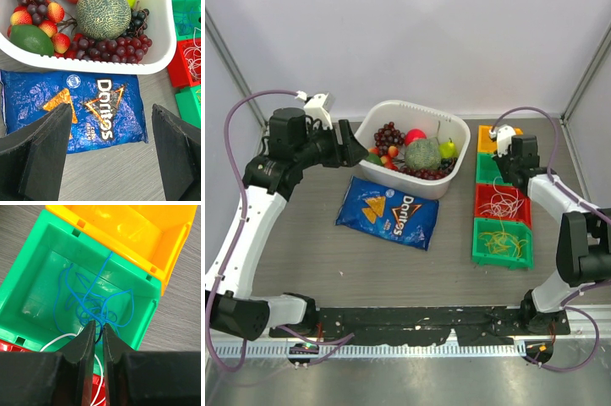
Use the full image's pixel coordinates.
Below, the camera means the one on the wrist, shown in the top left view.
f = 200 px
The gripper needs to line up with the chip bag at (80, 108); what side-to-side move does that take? 0.072 m to the left
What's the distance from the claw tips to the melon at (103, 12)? 0.288 m
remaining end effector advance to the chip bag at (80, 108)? 0.156 m
